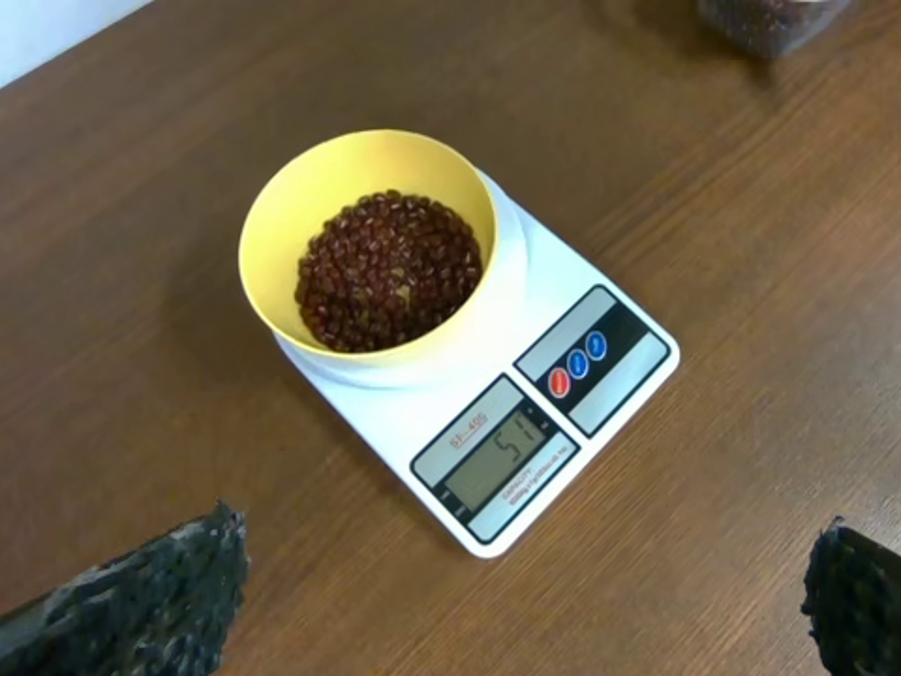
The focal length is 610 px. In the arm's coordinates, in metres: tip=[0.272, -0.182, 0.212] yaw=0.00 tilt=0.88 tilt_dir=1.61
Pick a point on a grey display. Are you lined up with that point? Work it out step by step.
Grey display: pixel (496, 460)
Where the gripper would land if lowered vertically: (553, 597)
Offset right in the image ≈ -0.028 m
Offset up in the image ≈ 0.063 m
Image right, in the arm's axes = (cos(yaw), sin(yaw)) = (cos(0.00), sin(0.00)) = (1.000, 0.000)
Image up, in the arm's axes = (-sin(yaw), cos(yaw)) = (0.000, 1.000)
Move = offset right · image right + offset up · image up = -0.028 · (1.000, 0.000) + 0.063 · (0.000, 1.000) = (-0.028, 0.063) m
Goal = tip + move = (0.272, -0.182) + (-0.028, 0.063) = (0.244, -0.119) m
Distance to move = √((-0.028)² + 0.063²) = 0.069 m
Lined up (within 0.02 m)? 0.069 ≥ 0.02, so no
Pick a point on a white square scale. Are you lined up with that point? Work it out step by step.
White square scale: pixel (534, 263)
Where the gripper would land if lowered vertically: (553, 597)
Offset right in the image ≈ -0.011 m
Offset up in the image ≈ 0.171 m
Image right, in the arm's axes = (cos(yaw), sin(yaw)) = (cos(0.00), sin(0.00)) = (1.000, 0.000)
Image up, in the arm's axes = (-sin(yaw), cos(yaw)) = (0.000, 1.000)
Move = offset right · image right + offset up · image up = -0.011 · (1.000, 0.000) + 0.171 · (0.000, 1.000) = (-0.011, 0.171) m
Goal = tip + move = (0.272, -0.182) + (-0.011, 0.171) = (0.261, -0.011) m
Distance to move = √((-0.011)² + 0.171²) = 0.171 m
Lined up (within 0.02 m)? 0.171 ≥ 0.02, so no
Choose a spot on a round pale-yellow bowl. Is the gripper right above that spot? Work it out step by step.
Round pale-yellow bowl: pixel (271, 207)
Where the gripper would land if lowered vertically: (553, 597)
Offset right in the image ≈ -0.136 m
Offset up in the image ≈ 0.170 m
Image right, in the arm's axes = (cos(yaw), sin(yaw)) = (cos(0.00), sin(0.00)) = (1.000, 0.000)
Image up, in the arm's axes = (-sin(yaw), cos(yaw)) = (0.000, 1.000)
Move = offset right · image right + offset up · image up = -0.136 · (1.000, 0.000) + 0.170 · (0.000, 1.000) = (-0.136, 0.170) m
Goal = tip + move = (0.272, -0.182) + (-0.136, 0.170) = (0.136, -0.012) m
Distance to move = √((-0.136)² + 0.170²) = 0.218 m
Lined up (within 0.02 m)? 0.218 ≥ 0.02, so no
